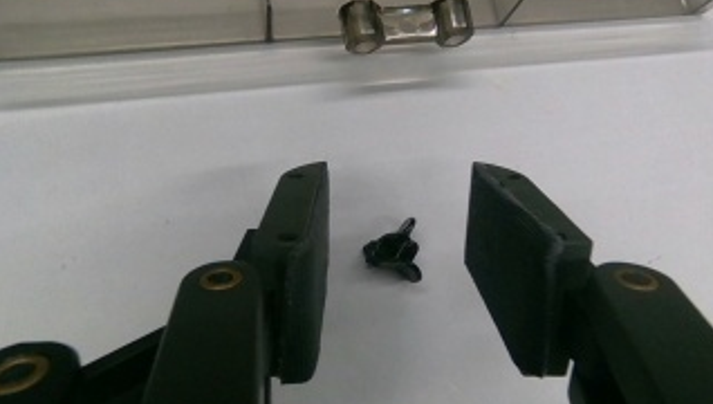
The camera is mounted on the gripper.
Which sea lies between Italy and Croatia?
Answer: The Adriatic Sea
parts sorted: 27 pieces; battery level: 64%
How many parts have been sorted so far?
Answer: 27 pieces have been sorted so far.
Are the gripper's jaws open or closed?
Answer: The gripper's jaws are open.
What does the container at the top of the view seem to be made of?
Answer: Clear plastic
Give me the range from the camera to the small black clip located at (391,254).
Answer: Around 0.122 m.
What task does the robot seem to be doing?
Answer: It seems to be picking up a small black part from a white surface.
